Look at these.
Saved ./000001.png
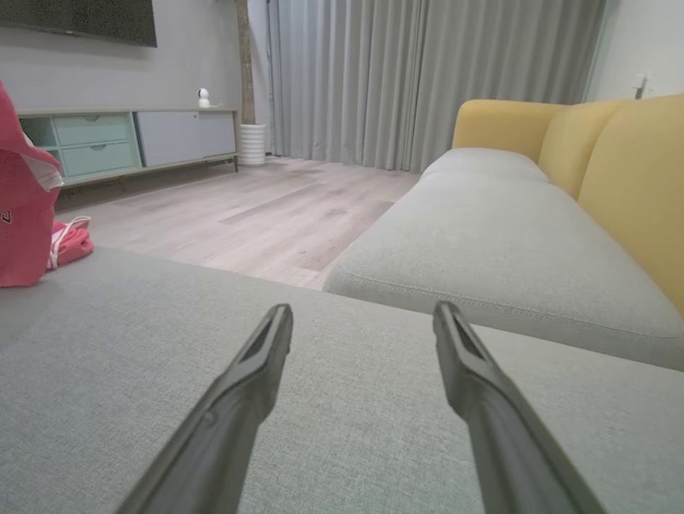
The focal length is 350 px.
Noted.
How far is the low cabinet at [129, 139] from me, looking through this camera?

about 7.0 ft

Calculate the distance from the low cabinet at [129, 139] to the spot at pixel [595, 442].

about 8.3 ft

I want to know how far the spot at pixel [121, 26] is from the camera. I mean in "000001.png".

about 7.4 ft

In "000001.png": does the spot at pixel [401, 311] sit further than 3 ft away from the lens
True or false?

false

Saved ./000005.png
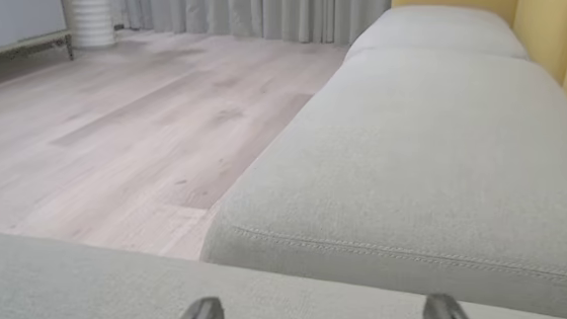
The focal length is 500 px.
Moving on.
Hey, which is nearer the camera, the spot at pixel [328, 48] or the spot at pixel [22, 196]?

the spot at pixel [22, 196]

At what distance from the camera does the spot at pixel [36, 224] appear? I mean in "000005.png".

about 4.2 ft

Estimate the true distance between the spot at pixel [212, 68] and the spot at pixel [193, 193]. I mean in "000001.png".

about 4.7 ft

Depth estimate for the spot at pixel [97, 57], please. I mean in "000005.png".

about 10.6 ft

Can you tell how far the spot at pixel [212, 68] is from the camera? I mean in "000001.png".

about 10.3 ft

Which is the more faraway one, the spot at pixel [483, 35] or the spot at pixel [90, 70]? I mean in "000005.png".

the spot at pixel [90, 70]

